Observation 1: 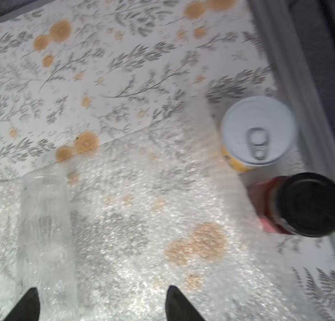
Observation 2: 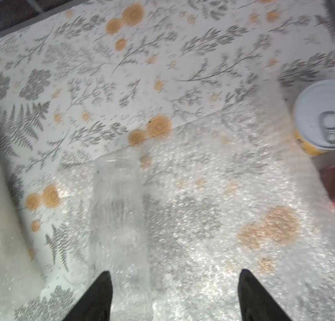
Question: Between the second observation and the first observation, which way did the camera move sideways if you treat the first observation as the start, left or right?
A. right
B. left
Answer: B

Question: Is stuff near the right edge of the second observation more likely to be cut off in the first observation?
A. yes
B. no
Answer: B

